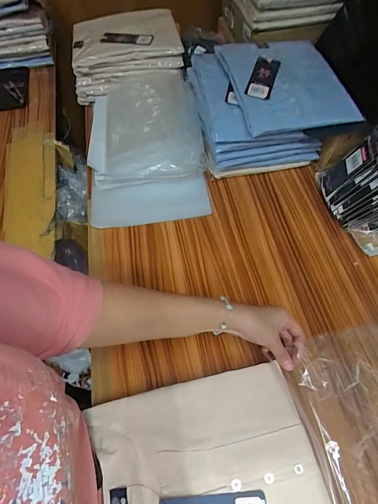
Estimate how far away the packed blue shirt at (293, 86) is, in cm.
62.1
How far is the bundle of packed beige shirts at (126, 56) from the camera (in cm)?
79.4
